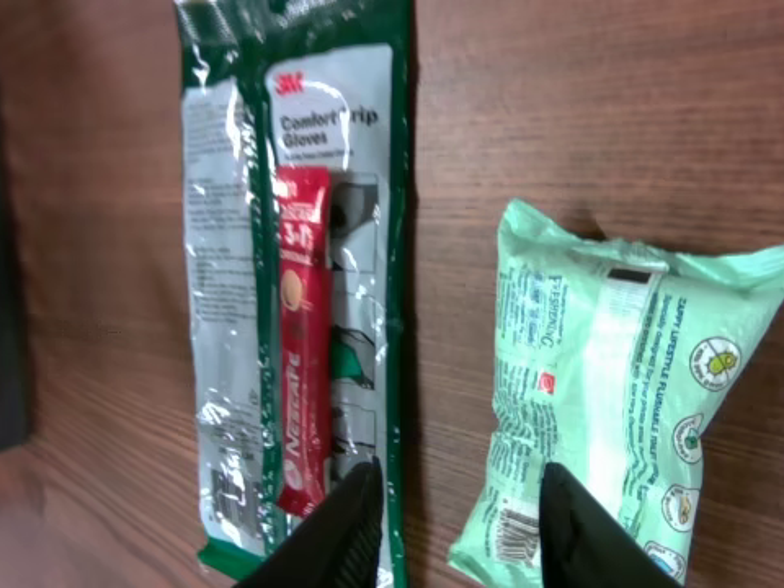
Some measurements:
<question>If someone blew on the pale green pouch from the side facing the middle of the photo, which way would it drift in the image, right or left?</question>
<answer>right</answer>
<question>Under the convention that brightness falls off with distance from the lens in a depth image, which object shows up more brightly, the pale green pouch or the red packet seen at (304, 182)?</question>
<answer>the pale green pouch</answer>
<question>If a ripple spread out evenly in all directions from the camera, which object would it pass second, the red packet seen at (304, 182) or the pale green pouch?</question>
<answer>the red packet</answer>
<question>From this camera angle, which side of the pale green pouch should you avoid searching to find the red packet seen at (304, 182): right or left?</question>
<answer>right</answer>
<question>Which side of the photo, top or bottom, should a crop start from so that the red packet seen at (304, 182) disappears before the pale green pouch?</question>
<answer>top</answer>
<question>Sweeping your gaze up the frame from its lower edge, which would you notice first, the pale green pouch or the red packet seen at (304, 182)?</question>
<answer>the pale green pouch</answer>
